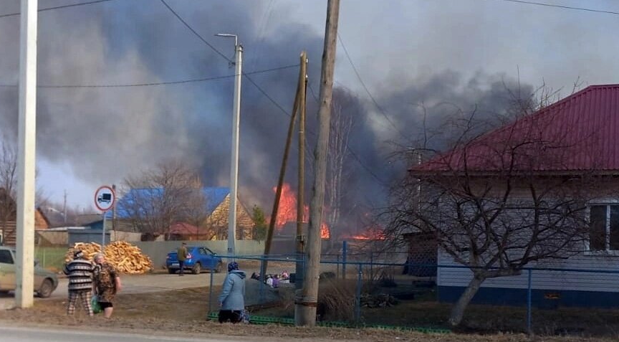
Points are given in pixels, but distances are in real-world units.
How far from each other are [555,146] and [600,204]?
90.8 inches

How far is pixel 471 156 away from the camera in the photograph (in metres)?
15.1

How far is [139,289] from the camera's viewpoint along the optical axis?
25.4 meters

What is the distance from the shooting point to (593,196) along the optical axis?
15.1 metres

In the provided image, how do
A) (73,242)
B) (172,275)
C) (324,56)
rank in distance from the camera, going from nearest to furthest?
(324,56), (172,275), (73,242)

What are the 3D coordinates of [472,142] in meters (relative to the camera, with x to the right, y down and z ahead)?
(3.13, -0.55, 15.00)

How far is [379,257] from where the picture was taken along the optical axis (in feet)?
56.0

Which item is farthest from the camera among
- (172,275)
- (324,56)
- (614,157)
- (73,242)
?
(73,242)

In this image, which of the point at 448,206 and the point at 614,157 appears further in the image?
the point at 614,157

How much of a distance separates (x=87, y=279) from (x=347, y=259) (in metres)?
7.77

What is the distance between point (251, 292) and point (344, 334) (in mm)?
6699

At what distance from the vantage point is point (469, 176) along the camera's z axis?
588 inches

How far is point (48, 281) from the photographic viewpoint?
72.6 ft

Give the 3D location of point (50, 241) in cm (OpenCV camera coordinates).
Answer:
(-1801, 489, 5256)

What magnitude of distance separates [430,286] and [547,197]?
937cm

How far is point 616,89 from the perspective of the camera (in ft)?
73.7

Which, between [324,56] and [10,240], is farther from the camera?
[10,240]

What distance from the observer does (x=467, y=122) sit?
15364 mm

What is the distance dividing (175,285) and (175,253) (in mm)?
8870

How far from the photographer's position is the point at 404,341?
12339 mm

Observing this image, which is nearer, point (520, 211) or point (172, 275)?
point (520, 211)

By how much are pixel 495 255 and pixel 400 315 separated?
3.21 meters

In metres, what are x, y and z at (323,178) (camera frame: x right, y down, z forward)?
(0.26, 0.13, 14.33)
